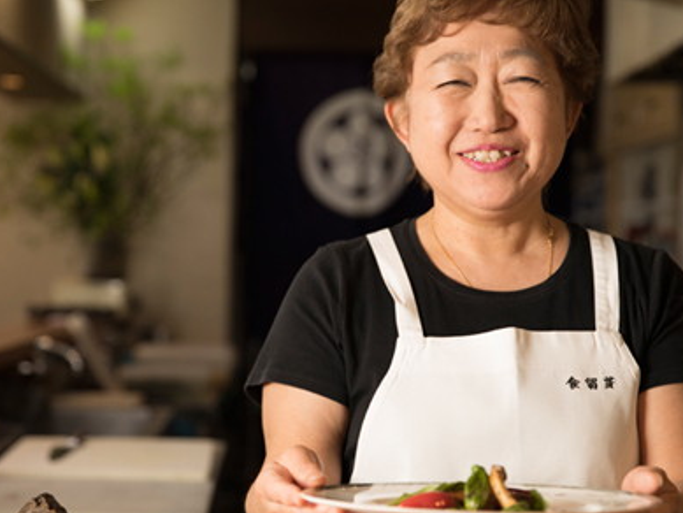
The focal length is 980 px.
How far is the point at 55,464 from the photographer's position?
6.66 feet

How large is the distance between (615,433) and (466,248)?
10.6 inches

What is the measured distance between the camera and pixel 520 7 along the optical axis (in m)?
1.14

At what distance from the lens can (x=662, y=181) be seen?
5.46 m

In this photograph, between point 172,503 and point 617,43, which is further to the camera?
point 617,43

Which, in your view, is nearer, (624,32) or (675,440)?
(675,440)

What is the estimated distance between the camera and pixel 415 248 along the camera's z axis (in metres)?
1.20

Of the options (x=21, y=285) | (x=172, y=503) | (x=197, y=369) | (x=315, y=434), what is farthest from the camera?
(x=21, y=285)

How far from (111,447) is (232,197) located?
13.2 ft

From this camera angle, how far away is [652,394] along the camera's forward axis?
114cm

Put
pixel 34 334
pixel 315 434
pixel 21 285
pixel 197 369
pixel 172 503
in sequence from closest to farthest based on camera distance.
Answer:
1. pixel 315 434
2. pixel 172 503
3. pixel 34 334
4. pixel 197 369
5. pixel 21 285

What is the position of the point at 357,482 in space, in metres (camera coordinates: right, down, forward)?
(0.02, 0.25, 1.11)

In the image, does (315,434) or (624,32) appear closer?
(315,434)

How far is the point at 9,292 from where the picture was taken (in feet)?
19.4

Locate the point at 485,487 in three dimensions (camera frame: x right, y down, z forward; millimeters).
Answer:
(120, 194, 833)

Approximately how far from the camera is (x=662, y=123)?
5278 millimetres

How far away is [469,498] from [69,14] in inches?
151

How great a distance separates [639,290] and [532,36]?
320 mm

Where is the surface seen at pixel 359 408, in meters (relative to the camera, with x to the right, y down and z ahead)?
(0.02, 0.17, 1.11)

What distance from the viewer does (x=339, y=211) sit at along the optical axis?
634 cm

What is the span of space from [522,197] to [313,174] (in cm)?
523

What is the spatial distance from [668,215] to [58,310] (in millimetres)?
3250

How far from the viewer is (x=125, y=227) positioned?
5373mm
